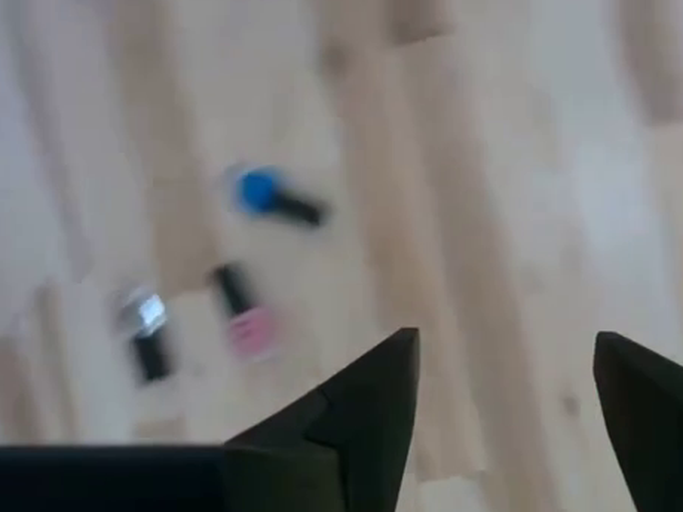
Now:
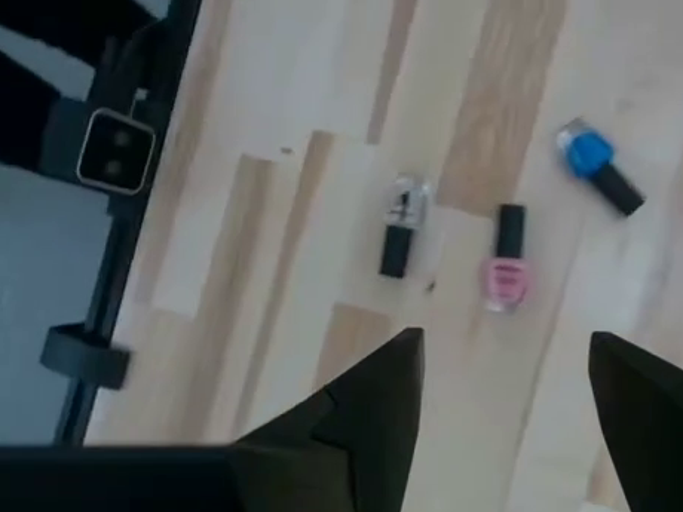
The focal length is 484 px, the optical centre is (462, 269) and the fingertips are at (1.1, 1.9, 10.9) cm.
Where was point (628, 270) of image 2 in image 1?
[345, 265]
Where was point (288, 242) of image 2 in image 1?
[63, 395]
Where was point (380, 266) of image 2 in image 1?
[147, 376]
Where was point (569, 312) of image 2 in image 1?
[318, 327]
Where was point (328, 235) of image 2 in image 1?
[94, 372]
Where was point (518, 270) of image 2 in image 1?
[257, 318]
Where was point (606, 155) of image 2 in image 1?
[265, 185]
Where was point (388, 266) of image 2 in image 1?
[151, 372]
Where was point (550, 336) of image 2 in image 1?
[316, 355]
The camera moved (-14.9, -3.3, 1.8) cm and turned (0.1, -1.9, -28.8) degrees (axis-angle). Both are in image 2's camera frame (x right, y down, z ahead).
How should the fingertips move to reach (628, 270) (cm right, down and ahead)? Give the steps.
In image 1: (345, 265)
Lens distortion: small
Corrected for the turn = (345, 265) rotated by (-0.1, 1.9, 28.8) degrees = (377, 214)
Shift in x = 377 − 628 = -251 px
Pixels from centre = 377 − 462 = -85 px
Depth = (focal length × move right − pixels from centre × move ahead) / shift = (484 × (-14.9) − (-85) × 1.8) / (-251) = (-7211.6 − (-153)) / (-251) = -7058.6 / (-251) = 28.1 cm
Right of the camera = (x − centre x) × depth / focal length = (628 − 462) × 28.1 / 484 = 9.6 cm
Down from the camera = (y − centre y) × depth / focal length = (270 − 269) × 28.1 / 484 = 0.1 cm
Offset = (right, down, depth) − fingertips = (9.6, 0.1, 28.1) − (1.1, 1.9, 10.9) = (8.5, -1.8, 17.2) cm
Is that point where the fingertips would close? no
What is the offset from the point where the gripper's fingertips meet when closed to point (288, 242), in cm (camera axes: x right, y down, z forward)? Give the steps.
In image 1: (63, 395)
Lens distortion: small
Corrected for the turn = (63, 395) rotated by (-0.1, 1.9, 28.8) degrees = (78, 194)
Shift in x = 78 − 288 = -210 px
Pixels from centre = 78 − 462 = -384 px
Depth = (focal length × move right − pixels from centre × move ahead) / shift = (484 × (-14.9) − (-384) × 1.8) / (-210) = (-7211.6 − (-691.2)) / (-210) = -6520.4 / (-210) = 31.0 cm
Right of the camera = (x − centre x) × depth / focal length = (288 − 462) × 31.0 / 484 = -11.1 cm
Down from the camera = (y − centre y) × depth / focal length = (242 − 269) × 31.0 / 484 = -1.7 cm
Offset = (right, down, depth) − fingertips = (-11.1, -1.7, 31.0) − (1.1, 1.9, 10.9) = (-12.2, -3.6, 20.1) cm
Is that point where the fingertips would close? no
